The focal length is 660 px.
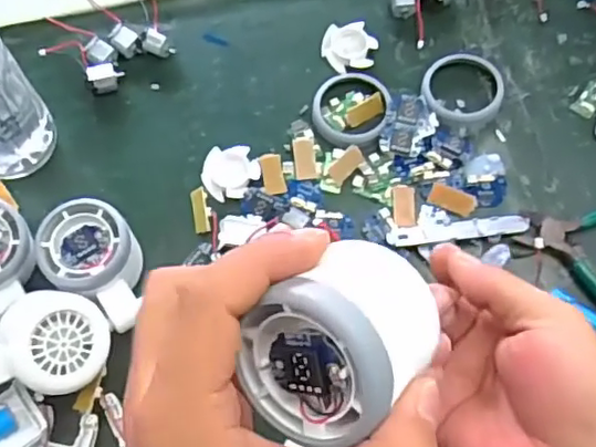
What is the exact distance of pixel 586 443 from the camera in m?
0.271

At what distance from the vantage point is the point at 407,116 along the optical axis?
47.8 cm

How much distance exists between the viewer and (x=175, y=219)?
0.462 meters

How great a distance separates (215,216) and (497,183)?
196mm

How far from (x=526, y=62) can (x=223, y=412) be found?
406 mm

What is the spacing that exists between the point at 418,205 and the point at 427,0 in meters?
0.167

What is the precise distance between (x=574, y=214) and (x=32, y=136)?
1.254 feet

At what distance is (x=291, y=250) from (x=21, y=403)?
271 mm

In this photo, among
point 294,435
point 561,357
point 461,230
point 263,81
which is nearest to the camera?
point 294,435

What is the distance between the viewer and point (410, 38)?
1.691 feet

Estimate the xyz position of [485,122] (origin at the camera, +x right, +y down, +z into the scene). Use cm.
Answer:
(13.6, -7.4, 48.9)

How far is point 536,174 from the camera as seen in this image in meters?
0.475

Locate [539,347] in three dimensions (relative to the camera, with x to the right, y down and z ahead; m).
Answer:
(0.102, 0.053, 0.287)

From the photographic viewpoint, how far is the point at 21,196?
0.471m

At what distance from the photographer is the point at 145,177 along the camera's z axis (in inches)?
18.82

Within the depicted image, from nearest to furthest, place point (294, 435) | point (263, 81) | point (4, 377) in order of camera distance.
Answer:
point (294, 435), point (4, 377), point (263, 81)

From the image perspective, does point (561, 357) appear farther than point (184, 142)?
No

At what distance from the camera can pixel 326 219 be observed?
461 mm

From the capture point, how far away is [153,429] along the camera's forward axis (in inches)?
7.92

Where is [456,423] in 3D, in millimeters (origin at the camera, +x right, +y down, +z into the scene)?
(73, 93, 311)

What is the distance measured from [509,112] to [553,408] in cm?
26.9

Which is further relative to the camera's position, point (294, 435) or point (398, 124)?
point (398, 124)

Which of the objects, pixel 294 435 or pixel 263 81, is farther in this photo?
pixel 263 81
